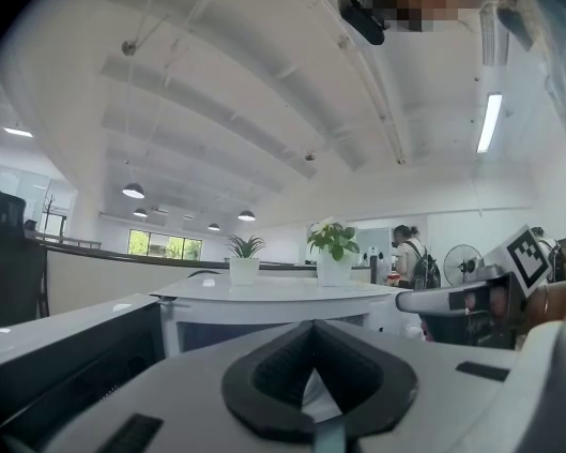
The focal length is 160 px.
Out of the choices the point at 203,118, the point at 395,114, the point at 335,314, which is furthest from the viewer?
the point at 203,118

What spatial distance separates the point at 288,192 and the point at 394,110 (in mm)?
3707

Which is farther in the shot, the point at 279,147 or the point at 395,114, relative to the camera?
the point at 279,147

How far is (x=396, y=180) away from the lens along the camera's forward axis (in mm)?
3074

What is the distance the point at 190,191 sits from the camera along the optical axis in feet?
16.415

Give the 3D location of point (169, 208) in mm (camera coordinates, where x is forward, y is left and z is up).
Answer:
(5037, 3845, 642)

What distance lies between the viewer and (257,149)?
3.724 m

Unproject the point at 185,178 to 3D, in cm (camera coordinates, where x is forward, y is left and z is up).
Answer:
(449.3, 291.3, 143.6)

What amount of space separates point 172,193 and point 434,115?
6906 millimetres

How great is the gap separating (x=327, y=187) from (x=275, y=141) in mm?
1812

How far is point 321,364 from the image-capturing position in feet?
0.261

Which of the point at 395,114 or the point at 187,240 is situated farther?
the point at 187,240

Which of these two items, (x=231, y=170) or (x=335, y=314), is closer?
(x=335, y=314)

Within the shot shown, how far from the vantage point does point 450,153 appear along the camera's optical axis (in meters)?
2.151

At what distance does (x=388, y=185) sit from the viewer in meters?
3.181

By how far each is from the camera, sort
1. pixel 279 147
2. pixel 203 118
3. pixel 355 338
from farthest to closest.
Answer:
pixel 279 147 → pixel 203 118 → pixel 355 338

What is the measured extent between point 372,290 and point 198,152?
463.4 cm

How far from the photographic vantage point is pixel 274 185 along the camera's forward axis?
503.7cm

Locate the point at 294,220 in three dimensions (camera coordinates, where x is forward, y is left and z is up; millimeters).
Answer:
(4765, -344, 192)

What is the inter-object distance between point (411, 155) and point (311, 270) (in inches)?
131.48

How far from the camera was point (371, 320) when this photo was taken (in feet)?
0.717

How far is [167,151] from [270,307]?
486.2cm

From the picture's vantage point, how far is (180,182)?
4.580 metres
